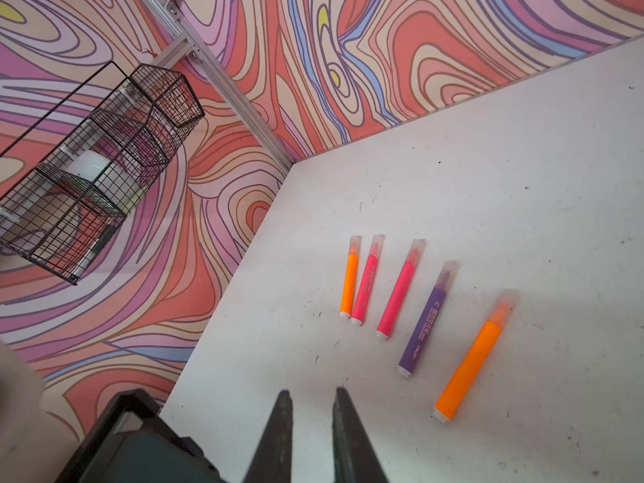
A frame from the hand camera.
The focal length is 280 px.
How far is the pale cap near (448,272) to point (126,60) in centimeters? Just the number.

71.2

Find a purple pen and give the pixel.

(421,331)

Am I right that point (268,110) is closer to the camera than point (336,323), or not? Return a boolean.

False

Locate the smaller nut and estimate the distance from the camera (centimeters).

Can't see any smaller nut

